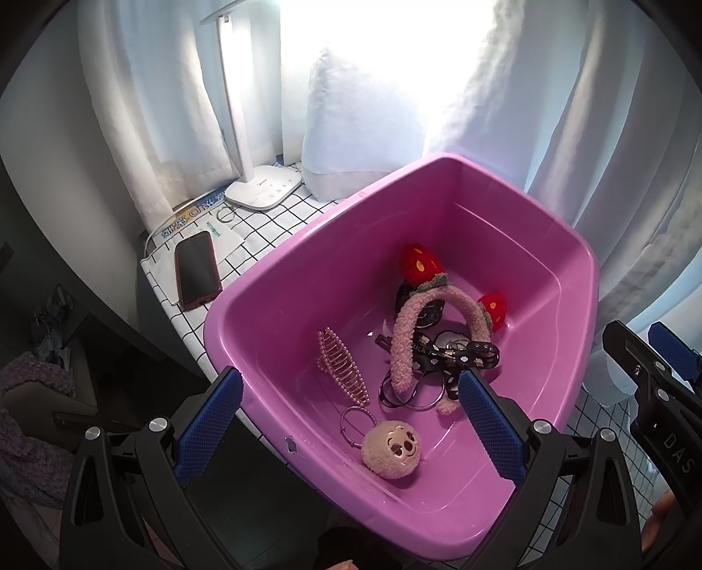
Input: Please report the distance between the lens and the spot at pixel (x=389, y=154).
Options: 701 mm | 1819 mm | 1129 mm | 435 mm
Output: 435 mm
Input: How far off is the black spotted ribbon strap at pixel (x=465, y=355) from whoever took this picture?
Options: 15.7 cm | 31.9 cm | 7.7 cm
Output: 31.9 cm
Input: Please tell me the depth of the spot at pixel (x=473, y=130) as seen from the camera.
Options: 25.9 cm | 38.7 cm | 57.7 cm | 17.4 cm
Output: 25.9 cm
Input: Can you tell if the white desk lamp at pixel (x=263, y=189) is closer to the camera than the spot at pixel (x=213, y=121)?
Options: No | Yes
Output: No
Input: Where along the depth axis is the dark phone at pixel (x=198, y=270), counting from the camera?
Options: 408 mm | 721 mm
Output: 408 mm
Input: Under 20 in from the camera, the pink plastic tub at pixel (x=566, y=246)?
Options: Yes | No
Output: Yes
